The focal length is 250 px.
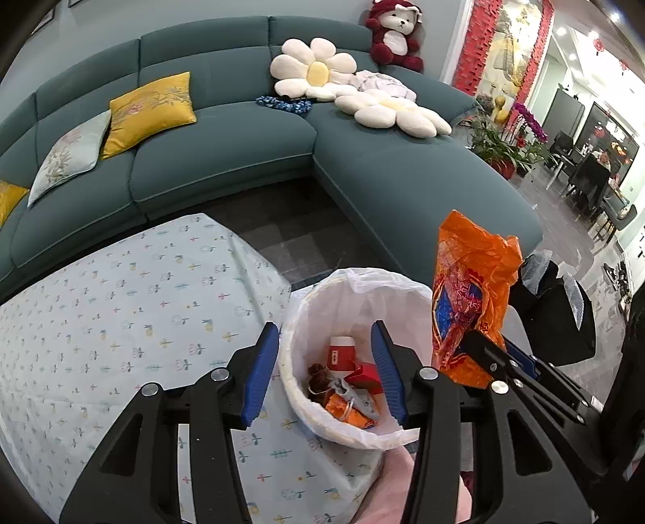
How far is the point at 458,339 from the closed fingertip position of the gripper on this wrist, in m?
0.101

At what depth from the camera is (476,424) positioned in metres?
0.061

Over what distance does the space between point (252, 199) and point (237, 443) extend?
1.064 metres

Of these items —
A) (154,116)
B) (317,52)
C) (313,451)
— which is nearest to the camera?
(313,451)

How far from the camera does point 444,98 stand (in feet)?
3.452

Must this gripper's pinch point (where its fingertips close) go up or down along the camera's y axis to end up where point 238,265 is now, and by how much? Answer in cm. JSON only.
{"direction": "up", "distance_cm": 3.0}

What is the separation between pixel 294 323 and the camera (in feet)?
0.962

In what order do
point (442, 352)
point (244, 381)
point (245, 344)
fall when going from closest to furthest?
1. point (244, 381)
2. point (442, 352)
3. point (245, 344)

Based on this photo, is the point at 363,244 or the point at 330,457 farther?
the point at 363,244

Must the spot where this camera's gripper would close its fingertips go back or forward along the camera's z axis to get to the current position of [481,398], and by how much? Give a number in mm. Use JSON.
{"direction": "back", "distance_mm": 64}

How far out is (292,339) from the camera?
0.284 m

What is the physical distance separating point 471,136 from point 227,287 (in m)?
1.827

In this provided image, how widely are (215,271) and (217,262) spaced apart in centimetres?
1.9

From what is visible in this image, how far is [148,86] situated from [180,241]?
954 millimetres

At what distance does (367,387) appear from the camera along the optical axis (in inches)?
16.09

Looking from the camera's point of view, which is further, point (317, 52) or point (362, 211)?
point (317, 52)

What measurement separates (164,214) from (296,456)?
0.857m

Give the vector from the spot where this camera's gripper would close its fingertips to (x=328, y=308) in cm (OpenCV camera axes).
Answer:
(0.8, 3.8, 25.4)

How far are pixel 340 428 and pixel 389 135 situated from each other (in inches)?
34.45

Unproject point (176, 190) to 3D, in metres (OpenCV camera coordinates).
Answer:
(-0.483, -0.234, 0.690)

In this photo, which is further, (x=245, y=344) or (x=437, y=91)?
(x=437, y=91)

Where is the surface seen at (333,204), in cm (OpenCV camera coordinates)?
(5.0, -27.3, 116.8)

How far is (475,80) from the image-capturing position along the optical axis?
1208mm

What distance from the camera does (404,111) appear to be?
813 mm

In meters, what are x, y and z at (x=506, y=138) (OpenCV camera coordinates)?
(1.782, -1.203, 1.701)

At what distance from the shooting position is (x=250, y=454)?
0.214 meters

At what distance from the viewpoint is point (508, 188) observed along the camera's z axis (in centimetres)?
76.2
